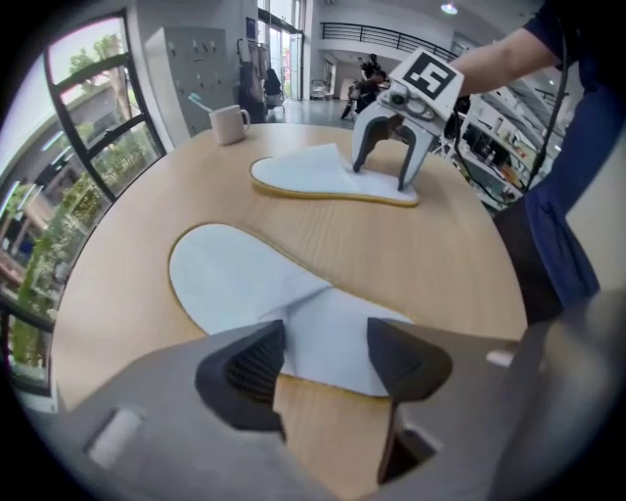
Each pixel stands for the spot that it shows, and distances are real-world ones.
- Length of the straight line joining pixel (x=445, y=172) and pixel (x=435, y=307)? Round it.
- Best guess: 37 cm.
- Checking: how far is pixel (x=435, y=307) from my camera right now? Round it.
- It's 11 cm away.
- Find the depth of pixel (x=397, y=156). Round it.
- The depth is 29 cm.
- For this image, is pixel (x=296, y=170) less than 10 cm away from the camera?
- No
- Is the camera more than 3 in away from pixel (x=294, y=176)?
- Yes
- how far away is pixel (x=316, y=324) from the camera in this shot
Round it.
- Estimated at 9 cm.
